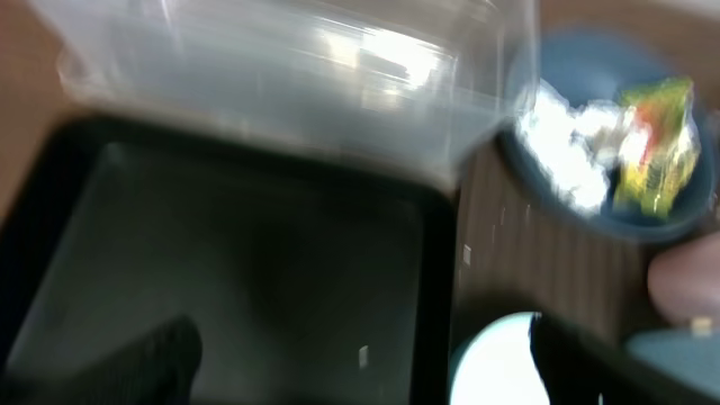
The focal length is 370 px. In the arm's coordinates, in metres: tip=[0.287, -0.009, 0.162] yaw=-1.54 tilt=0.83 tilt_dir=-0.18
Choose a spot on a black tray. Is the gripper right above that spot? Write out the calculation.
Black tray: pixel (171, 223)
Going straight down, the gripper lands at: (306, 334)
Offset right in the picture ≈ -0.099 m
Offset up in the picture ≈ 0.072 m
Picture right, in the arm's axes = (cos(yaw), sin(yaw)) = (cos(-1.54), sin(-1.54)) = (0.031, -1.000)
Picture up, in the arm's axes = (-sin(yaw), cos(yaw)) = (1.000, 0.031)
Move = offset right × picture right + offset up × picture up = -0.099 × (0.031, -1.000) + 0.072 × (1.000, 0.031) = (0.069, 0.101) m
Target = tip + move = (0.287, -0.009) + (0.069, 0.101) = (0.356, 0.092) m
Length of the move = √(0.069² + 0.101²) = 0.122 m
Lined up (within 0.02 m)? 0.122 ≥ 0.02, so no
